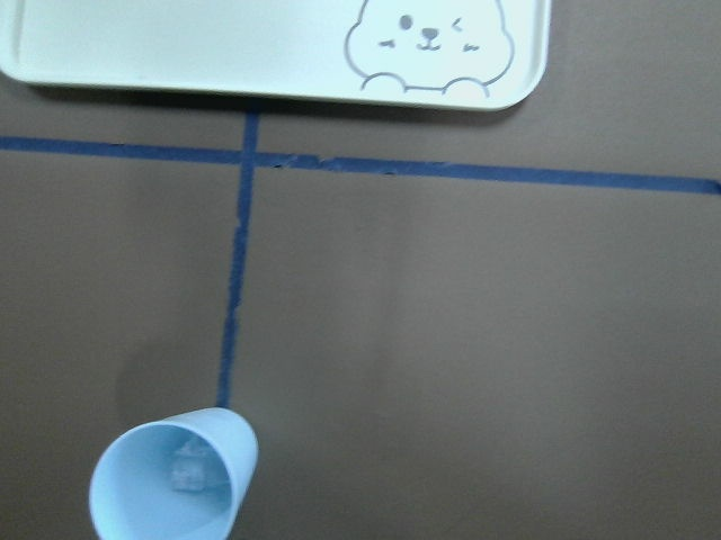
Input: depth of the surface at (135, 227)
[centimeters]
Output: Around 35.9 centimeters.
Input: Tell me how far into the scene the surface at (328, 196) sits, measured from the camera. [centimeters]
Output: Around 35.2 centimeters.
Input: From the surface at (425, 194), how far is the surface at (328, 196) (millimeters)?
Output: Around 65 millimeters.
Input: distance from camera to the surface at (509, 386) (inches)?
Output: Around 13.4 inches.
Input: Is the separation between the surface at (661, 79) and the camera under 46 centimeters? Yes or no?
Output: Yes.
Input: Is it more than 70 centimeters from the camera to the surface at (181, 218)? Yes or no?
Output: No.
